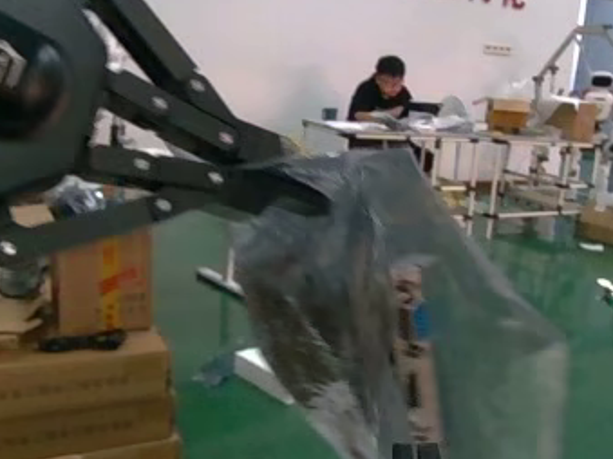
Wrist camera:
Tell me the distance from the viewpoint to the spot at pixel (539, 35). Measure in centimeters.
693 centimetres.

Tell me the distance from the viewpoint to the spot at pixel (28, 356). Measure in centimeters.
168 centimetres.

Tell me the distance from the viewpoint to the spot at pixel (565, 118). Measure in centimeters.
497 centimetres.

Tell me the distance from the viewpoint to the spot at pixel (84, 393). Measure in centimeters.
173 centimetres.

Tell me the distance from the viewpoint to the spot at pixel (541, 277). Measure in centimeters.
407 centimetres.

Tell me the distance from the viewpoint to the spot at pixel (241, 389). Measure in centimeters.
249 centimetres.

